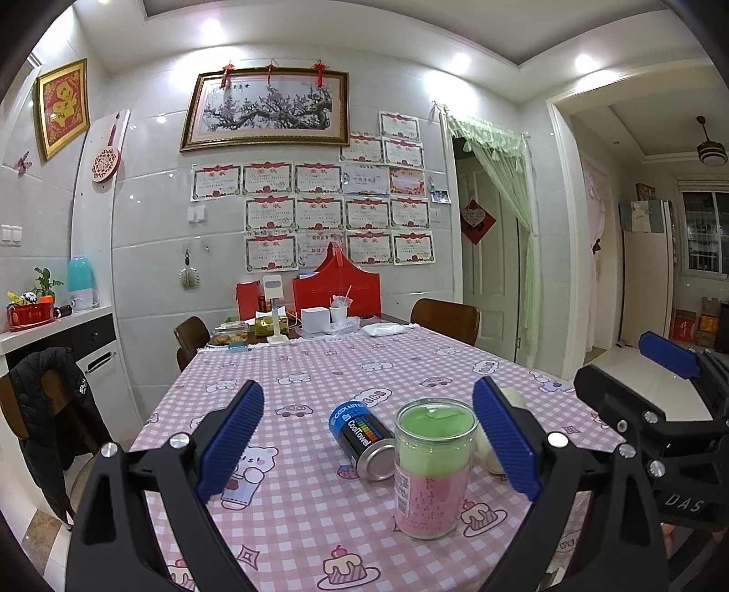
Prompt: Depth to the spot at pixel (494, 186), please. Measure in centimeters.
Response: Looks like 213.4 cm.

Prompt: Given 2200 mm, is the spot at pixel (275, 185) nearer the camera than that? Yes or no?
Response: yes

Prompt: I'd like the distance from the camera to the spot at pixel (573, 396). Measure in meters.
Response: 0.411 m.

